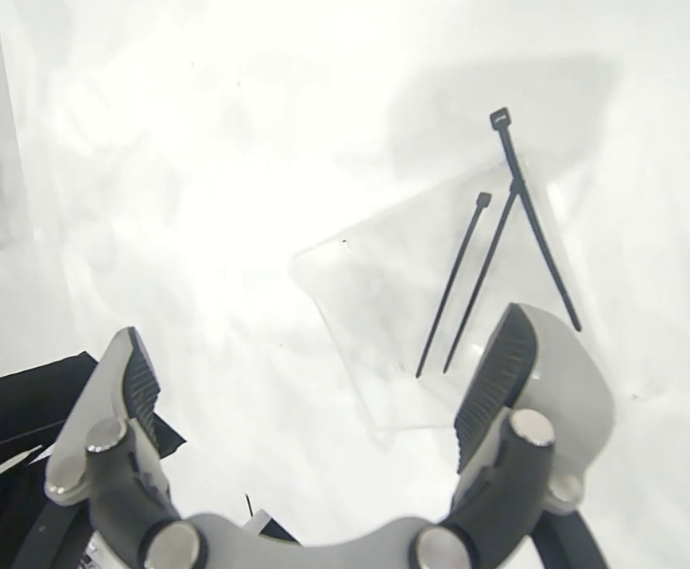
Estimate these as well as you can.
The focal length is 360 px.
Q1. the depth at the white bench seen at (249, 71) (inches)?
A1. About 7 inches.

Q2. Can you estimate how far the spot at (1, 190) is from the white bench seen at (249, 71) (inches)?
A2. About 100 inches.

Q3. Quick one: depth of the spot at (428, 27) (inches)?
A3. About 6 inches.

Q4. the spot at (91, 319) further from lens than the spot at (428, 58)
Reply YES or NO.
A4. YES.

